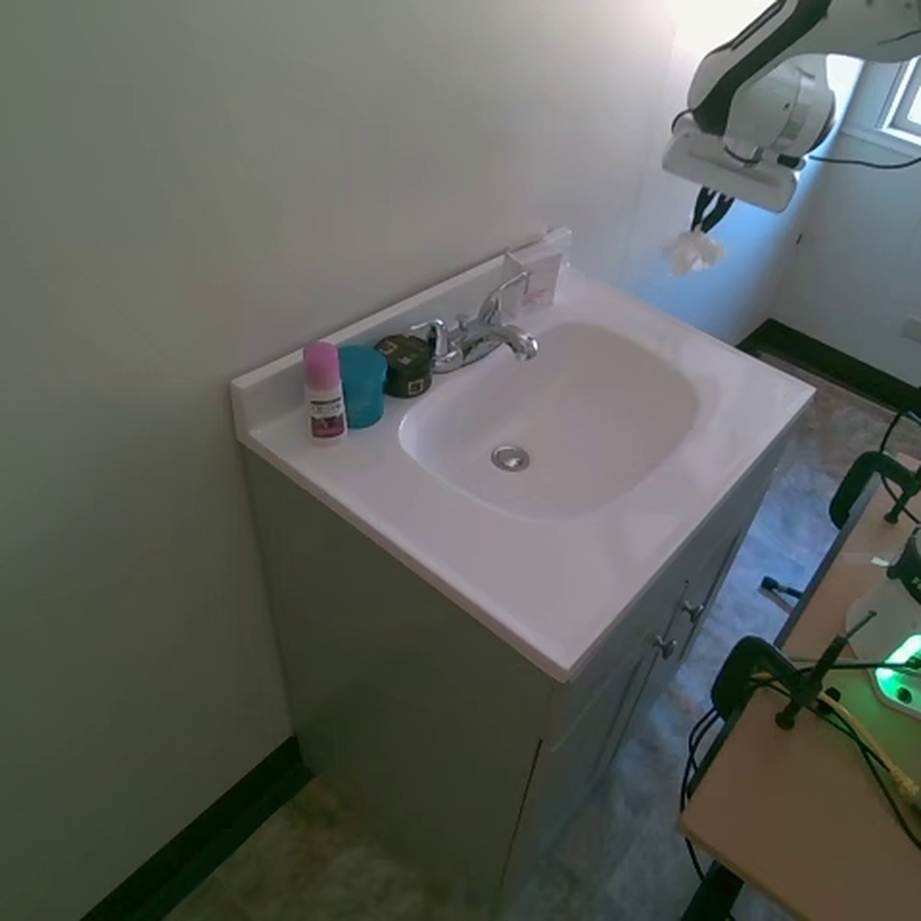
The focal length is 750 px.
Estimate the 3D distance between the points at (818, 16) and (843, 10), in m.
0.02
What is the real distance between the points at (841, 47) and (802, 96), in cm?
14.5
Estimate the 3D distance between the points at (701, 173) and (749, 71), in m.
0.28
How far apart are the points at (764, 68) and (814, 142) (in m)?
0.15
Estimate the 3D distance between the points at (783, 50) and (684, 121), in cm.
28.8
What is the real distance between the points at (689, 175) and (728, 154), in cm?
6.5
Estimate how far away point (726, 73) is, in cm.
84.6
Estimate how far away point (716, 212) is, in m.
1.14
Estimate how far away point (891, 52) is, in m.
0.72
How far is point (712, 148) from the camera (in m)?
1.05
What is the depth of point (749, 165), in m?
1.06
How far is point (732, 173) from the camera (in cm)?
107.6
